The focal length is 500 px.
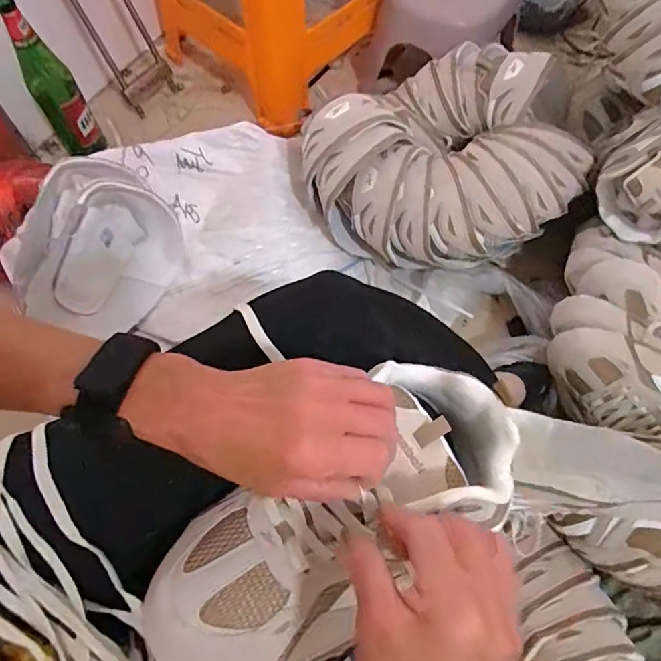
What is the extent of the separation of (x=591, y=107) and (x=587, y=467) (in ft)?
1.944

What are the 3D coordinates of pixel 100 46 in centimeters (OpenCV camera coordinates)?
(-41.1, -50.7, 88.9)

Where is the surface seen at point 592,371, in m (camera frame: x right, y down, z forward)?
(0.318, 0.050, 0.605)

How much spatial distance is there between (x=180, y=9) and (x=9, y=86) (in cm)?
59.4

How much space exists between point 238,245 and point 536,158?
432mm

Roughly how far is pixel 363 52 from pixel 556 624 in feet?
3.188

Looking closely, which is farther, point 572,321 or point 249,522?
point 572,321

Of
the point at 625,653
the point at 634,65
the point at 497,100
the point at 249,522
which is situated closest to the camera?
the point at 249,522

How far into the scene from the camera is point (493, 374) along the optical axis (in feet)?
2.256

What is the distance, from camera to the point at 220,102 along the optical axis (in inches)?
39.31

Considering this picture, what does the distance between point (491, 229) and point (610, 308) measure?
176 millimetres

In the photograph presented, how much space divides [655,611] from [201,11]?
1.449m

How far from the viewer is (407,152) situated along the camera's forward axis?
2.245 ft

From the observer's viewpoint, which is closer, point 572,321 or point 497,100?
point 572,321

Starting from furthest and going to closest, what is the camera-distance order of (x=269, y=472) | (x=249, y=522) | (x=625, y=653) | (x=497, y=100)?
(x=497, y=100), (x=625, y=653), (x=249, y=522), (x=269, y=472)

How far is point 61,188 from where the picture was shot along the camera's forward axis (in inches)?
25.74

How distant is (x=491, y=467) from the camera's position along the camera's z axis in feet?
1.083

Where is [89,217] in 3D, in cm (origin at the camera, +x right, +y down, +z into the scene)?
(-30.6, -14.4, 63.3)

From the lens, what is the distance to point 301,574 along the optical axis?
28.9 cm

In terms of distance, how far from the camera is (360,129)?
2.184 ft

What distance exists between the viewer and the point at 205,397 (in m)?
0.255

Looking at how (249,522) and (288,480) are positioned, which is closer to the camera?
(288,480)

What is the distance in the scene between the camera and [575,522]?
0.526 m
